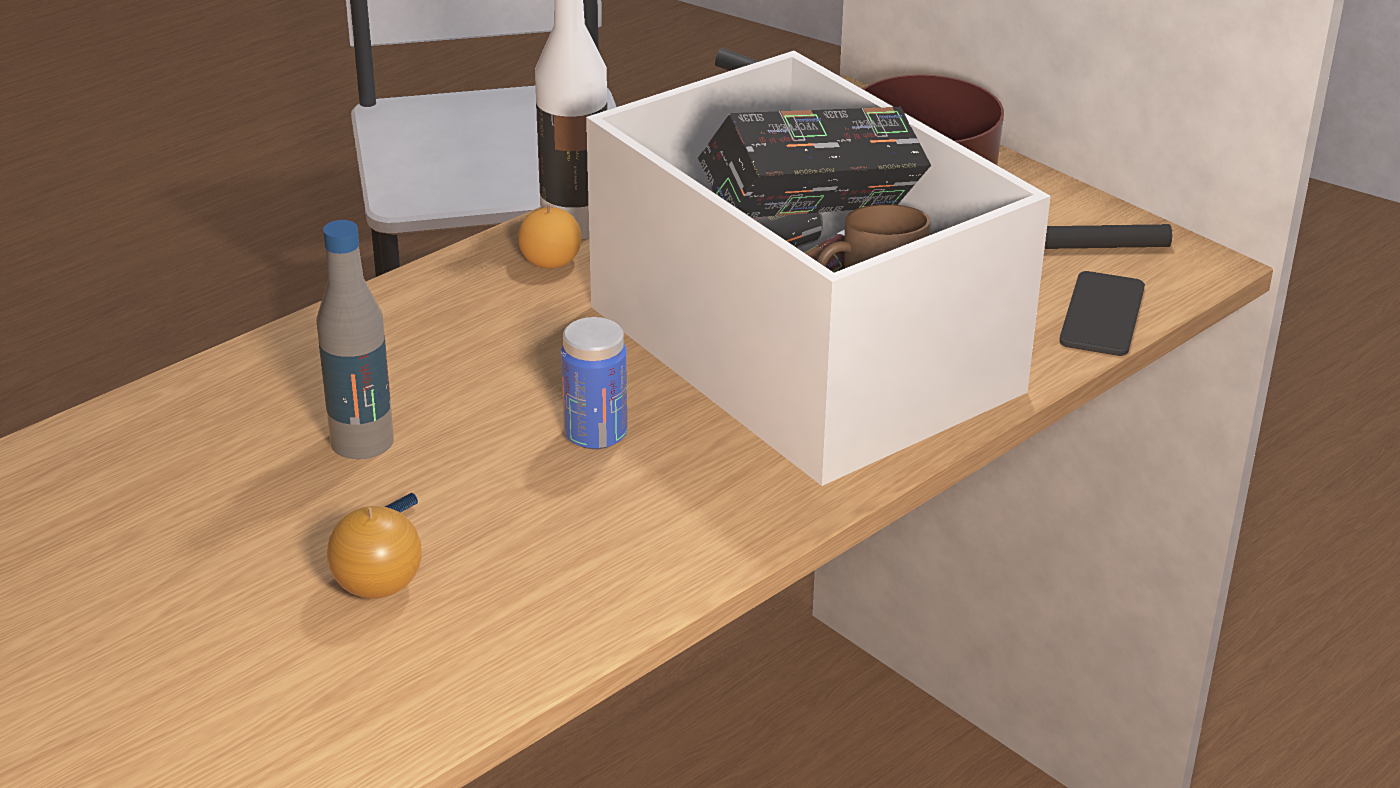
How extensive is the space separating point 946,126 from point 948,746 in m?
0.936

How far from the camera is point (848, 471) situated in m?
1.942

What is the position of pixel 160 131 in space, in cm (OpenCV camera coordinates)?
(-113.8, -55.4, 441.9)

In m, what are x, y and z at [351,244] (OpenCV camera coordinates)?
(-0.307, -0.132, 1.847)

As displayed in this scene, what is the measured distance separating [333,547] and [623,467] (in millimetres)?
309

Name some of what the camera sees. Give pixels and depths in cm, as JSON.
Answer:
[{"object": "bottle", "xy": [353, 352], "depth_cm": 188.9}, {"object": "box", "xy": [813, 160], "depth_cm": 195.7}]

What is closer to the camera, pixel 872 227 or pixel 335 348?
pixel 335 348

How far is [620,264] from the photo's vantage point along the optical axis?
2098mm

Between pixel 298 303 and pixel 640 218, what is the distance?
6.403 ft

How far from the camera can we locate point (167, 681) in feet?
5.591

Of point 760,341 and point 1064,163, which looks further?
point 1064,163

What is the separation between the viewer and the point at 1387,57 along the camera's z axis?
13.380ft

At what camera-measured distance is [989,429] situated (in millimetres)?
2004

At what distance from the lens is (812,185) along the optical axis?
6.463 feet

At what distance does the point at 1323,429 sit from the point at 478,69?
2.068 meters

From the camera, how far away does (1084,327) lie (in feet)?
7.018

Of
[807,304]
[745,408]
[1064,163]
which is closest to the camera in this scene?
[807,304]

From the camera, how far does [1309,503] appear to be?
133.39 inches
